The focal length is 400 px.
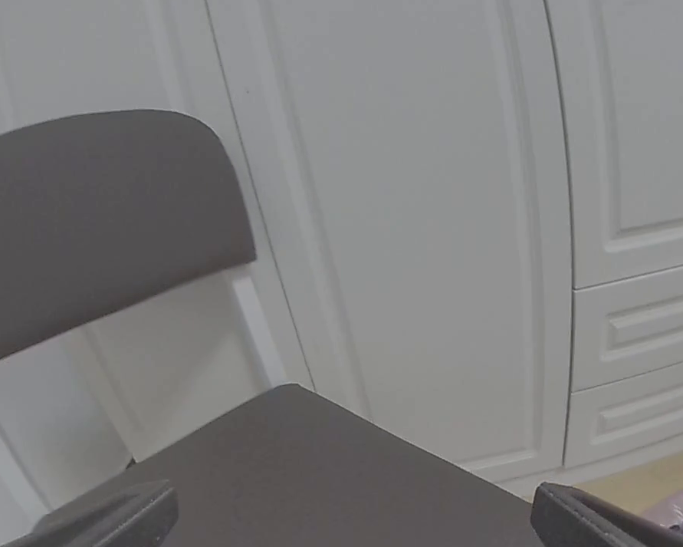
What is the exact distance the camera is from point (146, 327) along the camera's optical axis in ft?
1.842

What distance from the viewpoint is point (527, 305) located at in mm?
525

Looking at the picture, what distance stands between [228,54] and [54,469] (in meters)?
0.854

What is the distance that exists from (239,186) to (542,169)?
374mm

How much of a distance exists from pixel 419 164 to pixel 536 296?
0.809 feet

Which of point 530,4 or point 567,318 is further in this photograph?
point 567,318

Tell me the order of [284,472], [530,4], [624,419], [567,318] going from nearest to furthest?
[284,472]
[530,4]
[567,318]
[624,419]

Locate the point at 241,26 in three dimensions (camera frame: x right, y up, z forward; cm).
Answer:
(-11.9, 29.4, 42.5)

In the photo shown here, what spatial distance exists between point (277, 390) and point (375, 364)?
0.521ft

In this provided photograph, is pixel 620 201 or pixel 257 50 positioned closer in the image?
pixel 257 50

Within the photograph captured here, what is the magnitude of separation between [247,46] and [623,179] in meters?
0.511

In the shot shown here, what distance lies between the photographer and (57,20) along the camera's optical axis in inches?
16.49

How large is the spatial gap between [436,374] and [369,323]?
0.432 ft

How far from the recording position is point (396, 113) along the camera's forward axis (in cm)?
45.3

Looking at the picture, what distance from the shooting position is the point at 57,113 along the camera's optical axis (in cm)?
46.4

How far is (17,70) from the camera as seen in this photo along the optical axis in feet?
1.448

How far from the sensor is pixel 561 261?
0.502 meters

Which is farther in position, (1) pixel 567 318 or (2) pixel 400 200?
(1) pixel 567 318

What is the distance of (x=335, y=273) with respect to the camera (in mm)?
524

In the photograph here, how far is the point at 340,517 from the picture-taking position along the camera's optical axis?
0.912 ft

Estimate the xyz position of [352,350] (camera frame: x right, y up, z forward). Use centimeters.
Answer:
(1.5, -11.1, 56.3)

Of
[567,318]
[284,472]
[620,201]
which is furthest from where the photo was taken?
[567,318]

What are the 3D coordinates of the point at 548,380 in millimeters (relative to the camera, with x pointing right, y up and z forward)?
(325, -165, 565)
